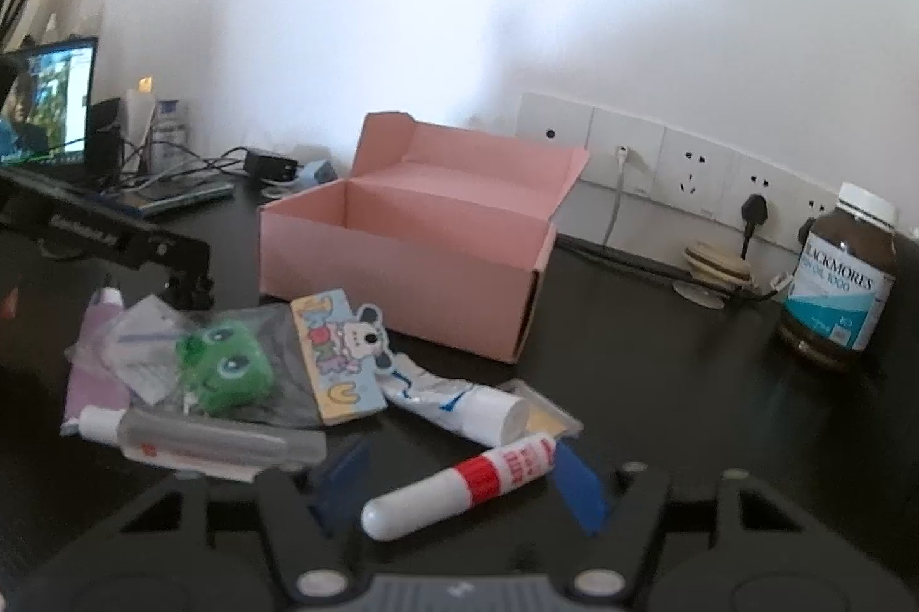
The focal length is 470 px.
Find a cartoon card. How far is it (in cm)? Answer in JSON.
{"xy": [343, 346], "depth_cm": 22.5}
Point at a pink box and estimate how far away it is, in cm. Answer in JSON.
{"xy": [438, 229], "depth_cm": 35.4}
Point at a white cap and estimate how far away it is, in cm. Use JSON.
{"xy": [97, 424], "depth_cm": 15.0}
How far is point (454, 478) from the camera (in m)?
0.16
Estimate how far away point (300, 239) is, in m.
0.26
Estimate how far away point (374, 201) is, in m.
0.36
